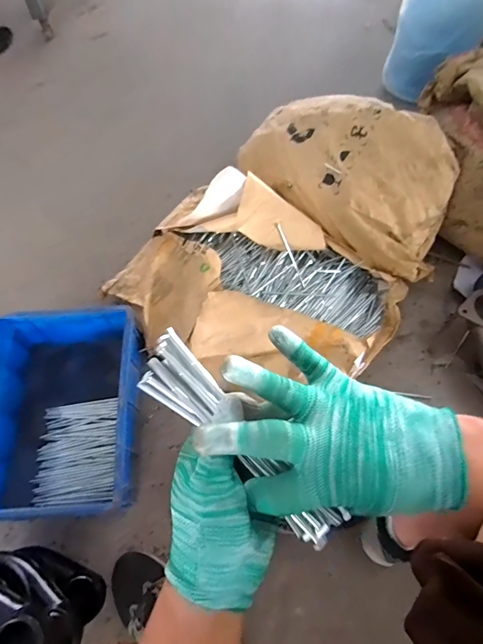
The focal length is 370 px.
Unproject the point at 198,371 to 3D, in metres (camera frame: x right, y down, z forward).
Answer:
(-0.036, 0.041, 0.304)

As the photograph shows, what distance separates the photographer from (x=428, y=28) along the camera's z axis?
108.7 centimetres

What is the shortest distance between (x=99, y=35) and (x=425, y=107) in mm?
1435

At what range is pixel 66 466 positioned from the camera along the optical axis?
77.4 centimetres

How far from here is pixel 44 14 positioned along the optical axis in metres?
1.34

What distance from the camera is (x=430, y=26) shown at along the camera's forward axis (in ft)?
3.55

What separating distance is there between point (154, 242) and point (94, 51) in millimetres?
1267

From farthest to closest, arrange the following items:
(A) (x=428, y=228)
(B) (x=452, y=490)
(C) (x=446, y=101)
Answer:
(C) (x=446, y=101) > (A) (x=428, y=228) > (B) (x=452, y=490)

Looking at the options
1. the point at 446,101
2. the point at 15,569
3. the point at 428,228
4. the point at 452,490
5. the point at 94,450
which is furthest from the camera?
the point at 446,101

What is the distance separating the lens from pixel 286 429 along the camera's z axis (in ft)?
0.80

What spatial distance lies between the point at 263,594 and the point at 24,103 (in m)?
1.83

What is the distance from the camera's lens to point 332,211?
88.6 cm

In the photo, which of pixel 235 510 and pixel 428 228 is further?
pixel 428 228

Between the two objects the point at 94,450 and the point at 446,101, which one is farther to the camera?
the point at 446,101

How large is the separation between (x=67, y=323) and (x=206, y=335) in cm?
31.2

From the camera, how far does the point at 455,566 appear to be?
1.307ft

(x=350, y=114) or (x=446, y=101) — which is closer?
(x=350, y=114)

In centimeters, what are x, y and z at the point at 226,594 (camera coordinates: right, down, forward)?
(-1.0, 18.3, 24.6)

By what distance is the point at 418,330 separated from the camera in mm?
903

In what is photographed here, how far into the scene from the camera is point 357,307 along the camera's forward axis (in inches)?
36.66

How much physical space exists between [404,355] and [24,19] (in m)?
1.84

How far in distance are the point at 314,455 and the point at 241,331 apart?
22.55 inches

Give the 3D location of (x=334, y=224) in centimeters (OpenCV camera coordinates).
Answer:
(22.9, -24.0, 90.1)
